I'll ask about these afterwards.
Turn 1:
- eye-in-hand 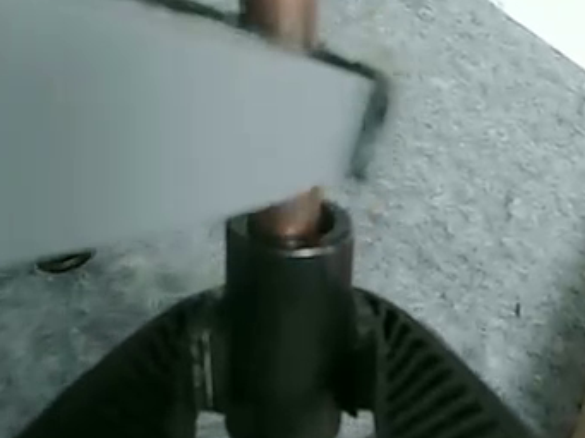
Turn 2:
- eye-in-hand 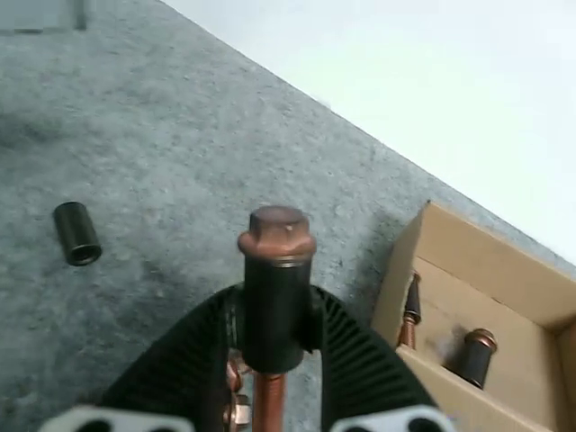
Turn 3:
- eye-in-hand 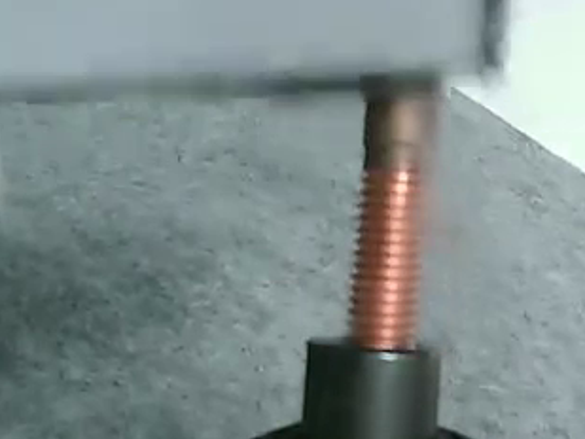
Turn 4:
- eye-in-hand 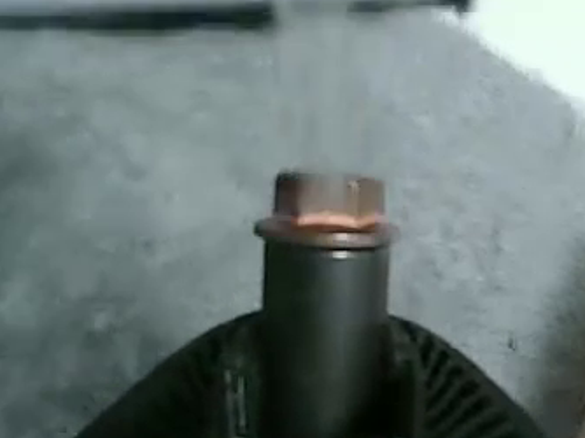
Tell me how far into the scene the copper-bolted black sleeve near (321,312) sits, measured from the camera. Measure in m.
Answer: 0.113
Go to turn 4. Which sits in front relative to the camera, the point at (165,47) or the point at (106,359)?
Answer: point at (106,359)
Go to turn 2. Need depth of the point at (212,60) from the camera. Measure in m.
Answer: 0.449
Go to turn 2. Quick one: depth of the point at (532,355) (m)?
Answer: 0.299
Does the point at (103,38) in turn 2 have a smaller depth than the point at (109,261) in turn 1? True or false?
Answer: false
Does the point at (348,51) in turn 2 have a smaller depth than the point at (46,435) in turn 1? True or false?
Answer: false
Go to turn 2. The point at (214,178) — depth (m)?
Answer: 0.308
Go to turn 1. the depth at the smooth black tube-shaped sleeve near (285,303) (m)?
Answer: 0.111
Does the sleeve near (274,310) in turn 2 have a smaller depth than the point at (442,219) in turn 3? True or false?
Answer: true
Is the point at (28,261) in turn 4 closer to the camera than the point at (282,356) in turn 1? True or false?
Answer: false
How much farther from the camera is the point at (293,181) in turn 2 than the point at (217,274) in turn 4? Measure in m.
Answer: 0.068
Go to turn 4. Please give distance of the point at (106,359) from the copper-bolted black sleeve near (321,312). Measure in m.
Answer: 0.143
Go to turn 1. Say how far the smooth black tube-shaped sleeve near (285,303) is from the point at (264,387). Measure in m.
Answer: 0.014
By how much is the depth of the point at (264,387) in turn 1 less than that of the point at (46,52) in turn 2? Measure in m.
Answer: 0.228
